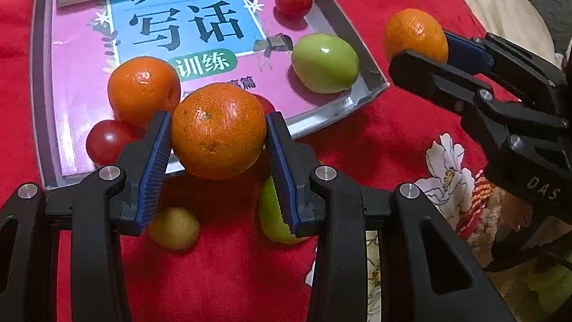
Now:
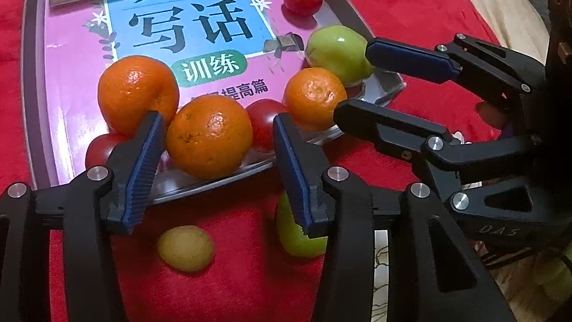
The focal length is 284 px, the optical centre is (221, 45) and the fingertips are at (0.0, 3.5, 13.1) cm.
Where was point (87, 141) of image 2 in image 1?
[88, 128]
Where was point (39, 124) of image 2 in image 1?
[45, 113]
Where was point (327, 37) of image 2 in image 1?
[312, 46]
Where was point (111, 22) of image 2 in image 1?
[112, 21]
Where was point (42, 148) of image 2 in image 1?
[47, 133]
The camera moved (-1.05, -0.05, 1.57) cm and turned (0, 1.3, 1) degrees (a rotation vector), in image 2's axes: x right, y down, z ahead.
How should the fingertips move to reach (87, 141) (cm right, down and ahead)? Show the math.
Same point in image 1: (88, 128)
Lens distortion: too large to triangulate
Depth by eye ≈ 13.6 cm
Right of the camera ≈ -7.3 cm
Down from the camera ≈ 5.2 cm
Offset = (right, down, depth) - fingertips = (-7.3, 5.2, 13.6) - (0.0, 3.5, 13.1) = (-7.3, 1.7, 0.5) cm
Between the fingers? no
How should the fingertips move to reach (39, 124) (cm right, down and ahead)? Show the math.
Same point in image 1: (45, 113)
Lens distortion: too large to triangulate
Depth by eye ≈ 12.1 cm
Right of the camera ≈ -9.4 cm
Down from the camera ≈ 4.1 cm
Offset = (right, down, depth) - fingertips = (-9.4, 4.1, 12.1) - (0.0, 3.5, 13.1) = (-9.4, 0.6, -1.0) cm
Between the fingers? no
